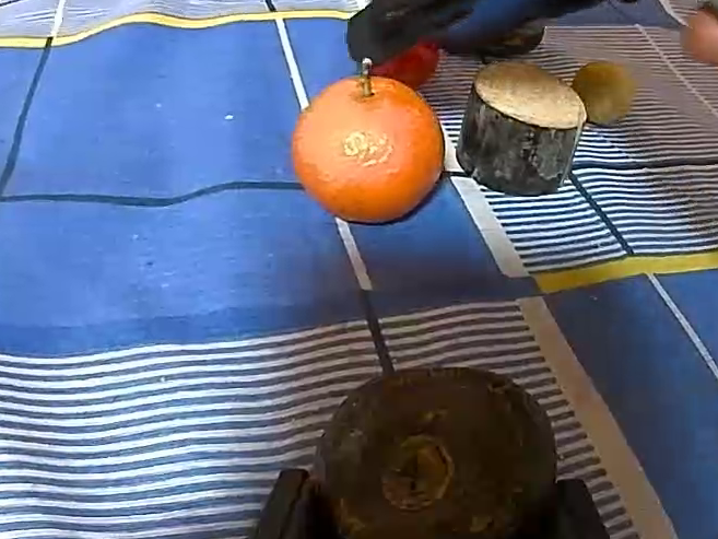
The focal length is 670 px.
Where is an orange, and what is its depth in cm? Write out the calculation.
Position in the image: (367, 148)
Edges: (316, 96), (422, 202)
Span in the image = sqrt((422 - 316)^2 + (202 - 96)^2) = 150 px
True span: about 3.8 cm
Depth = focal length * true span / span in the image = 670 * 3.8 / 150 = 17.0 cm
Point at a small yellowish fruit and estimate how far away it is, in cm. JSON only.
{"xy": [605, 93], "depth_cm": 22.1}
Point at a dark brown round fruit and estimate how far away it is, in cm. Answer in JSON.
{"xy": [436, 484], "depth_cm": 10.6}
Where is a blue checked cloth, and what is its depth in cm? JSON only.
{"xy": [130, 232], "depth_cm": 15.8}
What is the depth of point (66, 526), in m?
0.106
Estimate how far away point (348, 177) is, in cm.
15.8
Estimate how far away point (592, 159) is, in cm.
21.5
